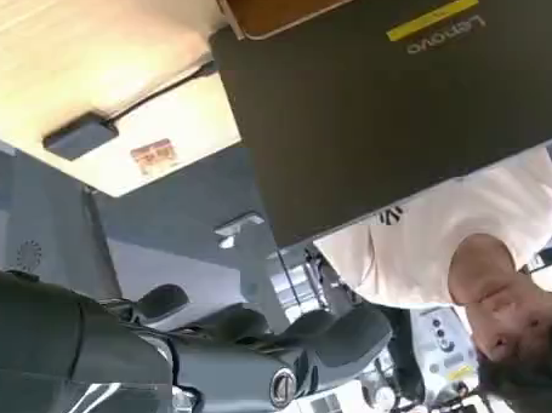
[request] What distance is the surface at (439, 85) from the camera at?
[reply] ~40 centimeters
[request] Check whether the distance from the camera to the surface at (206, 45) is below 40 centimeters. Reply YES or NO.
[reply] NO
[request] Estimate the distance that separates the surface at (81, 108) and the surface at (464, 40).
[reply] ~38 centimeters
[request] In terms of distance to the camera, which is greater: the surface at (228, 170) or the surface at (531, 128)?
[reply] The surface at (228, 170)
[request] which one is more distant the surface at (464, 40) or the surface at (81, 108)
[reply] The surface at (81, 108)
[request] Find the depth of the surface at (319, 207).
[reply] ~38 centimeters
